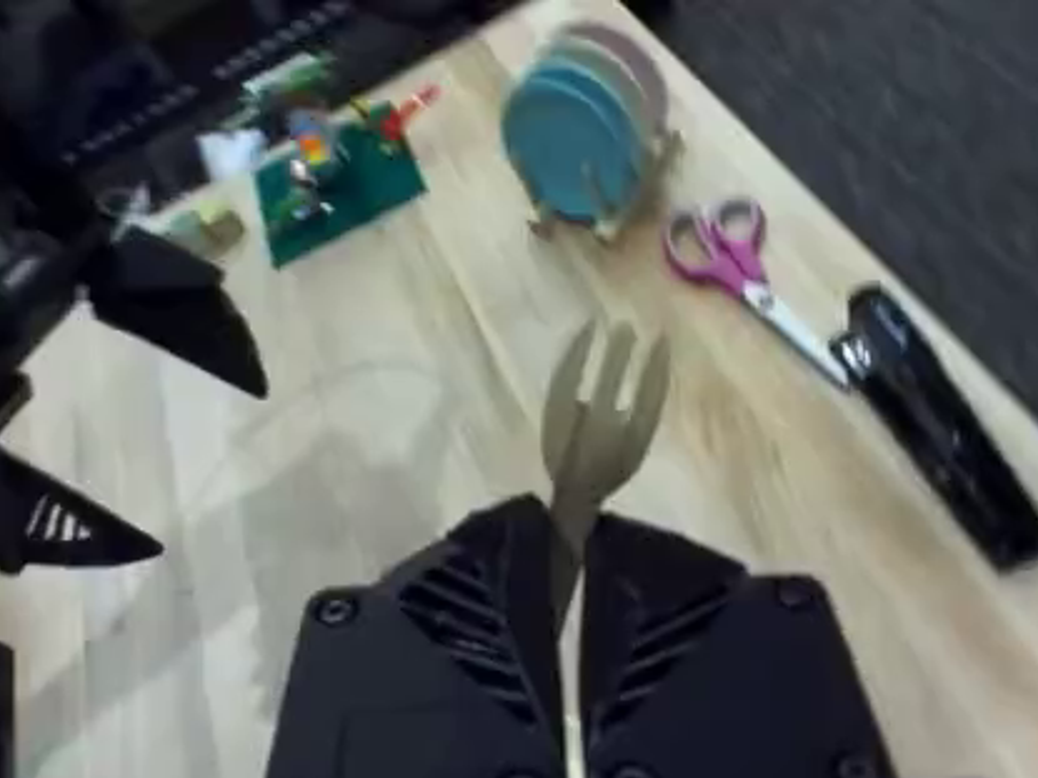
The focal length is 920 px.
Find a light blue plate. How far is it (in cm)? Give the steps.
Position in the image: (564, 123)
Edge pixels: (517, 87), (627, 197)
Size in the image = √((627 − 517)² + (197 − 87)²) = 156 px
Real size ≈ 11.2 cm
Depth = focal length × real size / size in the image = 920 × 11.2 / 156 = 66.1 cm
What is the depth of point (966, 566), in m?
0.506
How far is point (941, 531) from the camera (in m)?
0.521
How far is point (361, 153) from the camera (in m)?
0.877
